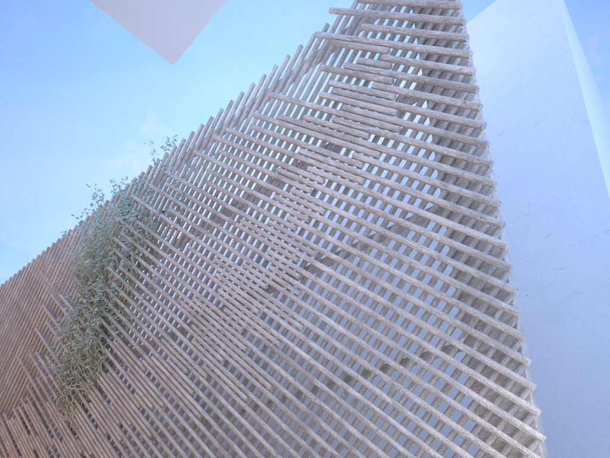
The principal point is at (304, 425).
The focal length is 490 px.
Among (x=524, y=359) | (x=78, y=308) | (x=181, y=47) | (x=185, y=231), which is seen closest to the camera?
(x=524, y=359)

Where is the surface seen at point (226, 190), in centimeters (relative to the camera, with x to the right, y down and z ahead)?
(-56, -169, 351)

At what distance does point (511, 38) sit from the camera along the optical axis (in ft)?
11.4

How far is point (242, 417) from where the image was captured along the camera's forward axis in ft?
9.97

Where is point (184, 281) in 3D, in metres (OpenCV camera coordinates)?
(-0.91, -1.10, 3.73)

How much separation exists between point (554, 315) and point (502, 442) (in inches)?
51.4

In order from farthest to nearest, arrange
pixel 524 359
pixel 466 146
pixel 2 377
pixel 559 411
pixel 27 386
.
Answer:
1. pixel 2 377
2. pixel 27 386
3. pixel 559 411
4. pixel 466 146
5. pixel 524 359

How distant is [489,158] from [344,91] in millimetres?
1072

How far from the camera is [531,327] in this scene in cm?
309

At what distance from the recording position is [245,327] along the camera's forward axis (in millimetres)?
3146

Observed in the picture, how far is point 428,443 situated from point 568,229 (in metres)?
1.79

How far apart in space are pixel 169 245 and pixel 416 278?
218 cm

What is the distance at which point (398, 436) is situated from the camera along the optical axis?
2436 millimetres

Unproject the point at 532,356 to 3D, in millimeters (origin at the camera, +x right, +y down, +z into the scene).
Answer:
(1419, -435, 3053)

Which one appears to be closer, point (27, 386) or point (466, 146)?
point (466, 146)

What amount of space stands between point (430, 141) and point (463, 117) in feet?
5.10

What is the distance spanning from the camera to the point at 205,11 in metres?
2.96

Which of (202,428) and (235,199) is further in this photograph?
(235,199)

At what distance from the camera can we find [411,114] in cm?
272

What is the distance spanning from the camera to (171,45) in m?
3.14

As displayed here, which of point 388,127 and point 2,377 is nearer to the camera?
point 388,127

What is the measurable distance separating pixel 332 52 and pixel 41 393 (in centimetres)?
380

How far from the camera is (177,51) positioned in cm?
318
